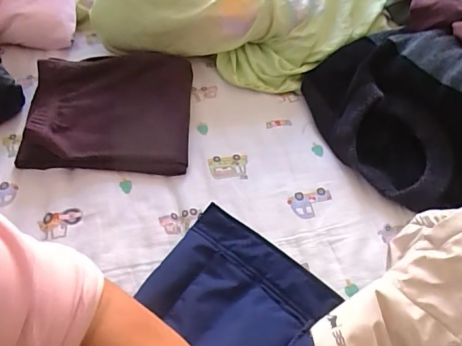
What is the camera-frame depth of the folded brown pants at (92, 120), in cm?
67.7
